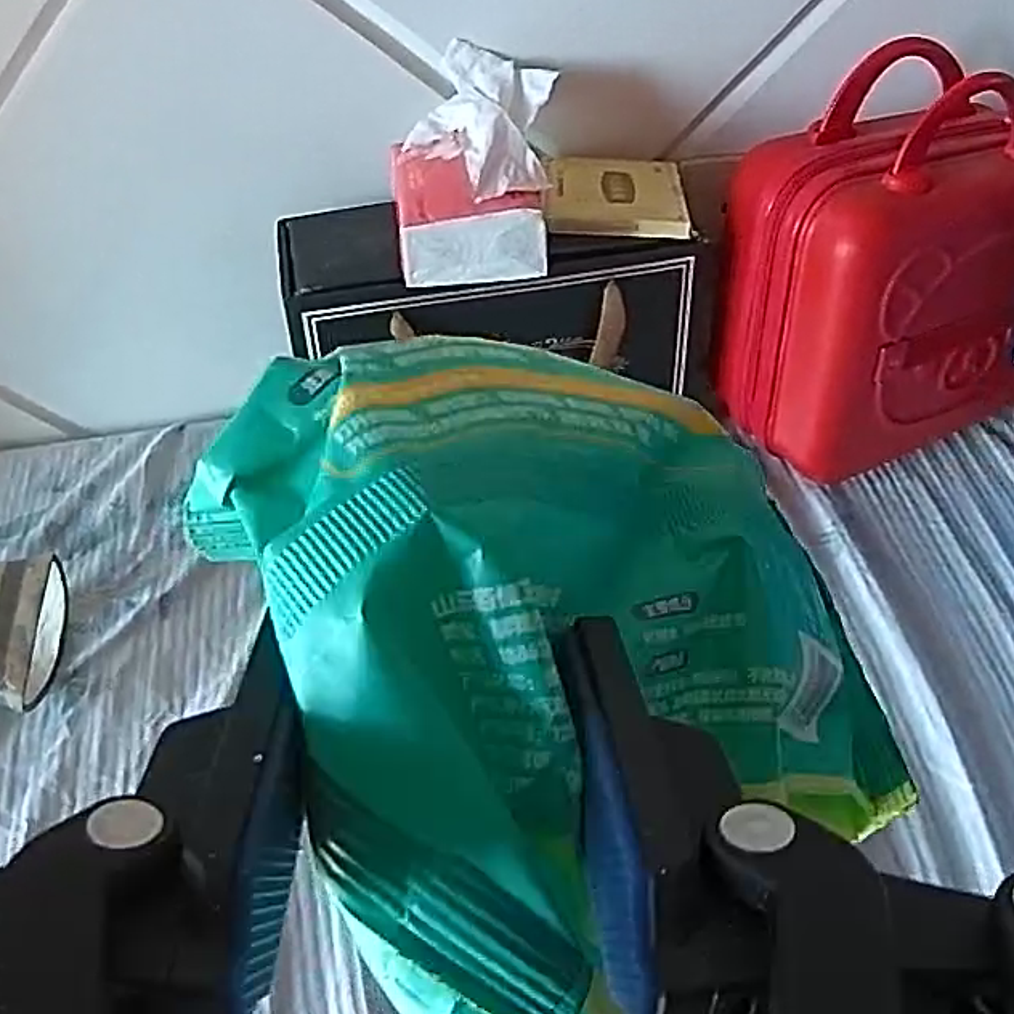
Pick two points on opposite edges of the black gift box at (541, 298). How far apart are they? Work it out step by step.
Real size ≈ 29.2 cm
Edge pixels: (278, 283), (709, 308)
Size in the image = √((709 − 278)² + (308 − 283)²) = 432 px
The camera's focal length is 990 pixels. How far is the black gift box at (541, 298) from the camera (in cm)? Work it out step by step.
Depth = focal length × real size / size in the image = 990 × 29.2 / 432 = 66.9 cm
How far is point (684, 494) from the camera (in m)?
0.132
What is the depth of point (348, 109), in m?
0.679
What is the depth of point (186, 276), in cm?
74.2
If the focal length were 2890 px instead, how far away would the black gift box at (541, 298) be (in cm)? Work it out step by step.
Depth = focal length × real size / size in the image = 2890 × 29.2 / 432 = 195.3 cm
